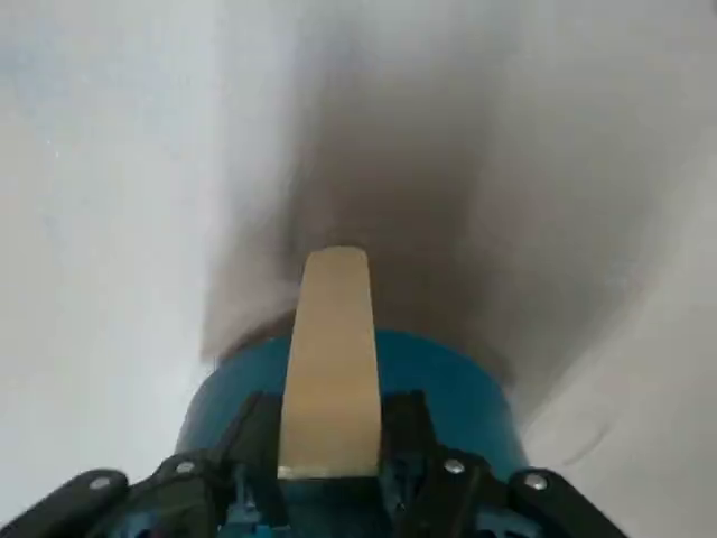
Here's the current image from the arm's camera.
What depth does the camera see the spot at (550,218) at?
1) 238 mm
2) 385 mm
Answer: 1)
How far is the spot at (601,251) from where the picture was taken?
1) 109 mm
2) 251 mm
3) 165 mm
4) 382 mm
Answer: 2)
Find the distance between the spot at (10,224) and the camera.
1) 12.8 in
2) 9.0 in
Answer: 2)
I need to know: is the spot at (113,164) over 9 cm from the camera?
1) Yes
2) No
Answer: 1)
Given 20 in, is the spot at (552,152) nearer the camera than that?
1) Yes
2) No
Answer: 1)
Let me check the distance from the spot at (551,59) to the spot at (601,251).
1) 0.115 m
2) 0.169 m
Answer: 1)
